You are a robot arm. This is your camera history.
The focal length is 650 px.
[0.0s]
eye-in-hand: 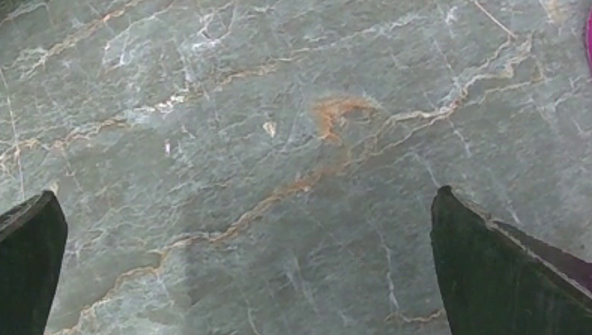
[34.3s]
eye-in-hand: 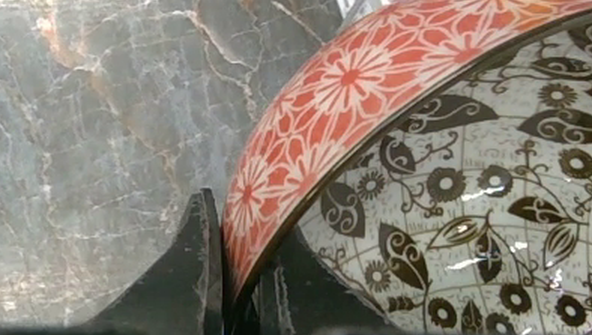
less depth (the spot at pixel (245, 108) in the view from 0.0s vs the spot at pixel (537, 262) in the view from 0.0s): the spot at pixel (537, 262) in the view from 0.0s
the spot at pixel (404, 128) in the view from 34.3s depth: 162 millimetres
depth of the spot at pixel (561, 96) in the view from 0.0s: 188 millimetres
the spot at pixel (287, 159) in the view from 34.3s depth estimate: 102 millimetres
